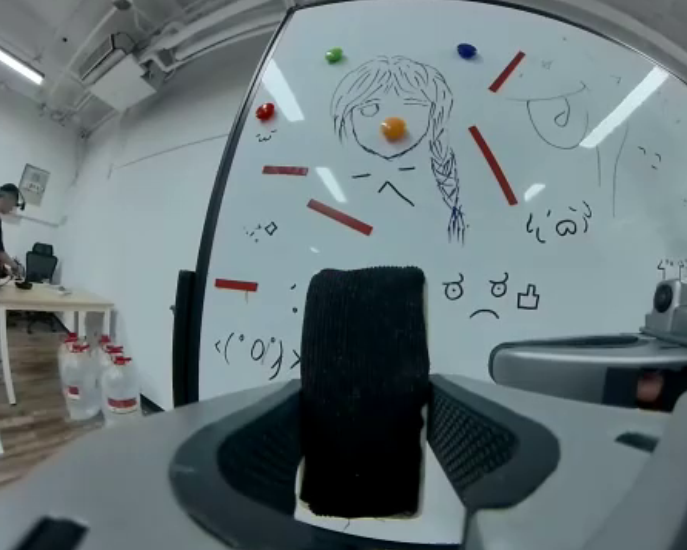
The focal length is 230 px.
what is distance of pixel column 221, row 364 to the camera Maybe 26.5 cm.
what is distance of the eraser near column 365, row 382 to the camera Maybe 7.9 cm.
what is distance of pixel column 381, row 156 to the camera Maybe 24.2 cm.
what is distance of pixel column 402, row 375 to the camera Maybe 8.0 cm.
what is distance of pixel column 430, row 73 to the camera Maybe 23.7 cm.
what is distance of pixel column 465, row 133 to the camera Maybe 22.1 cm.
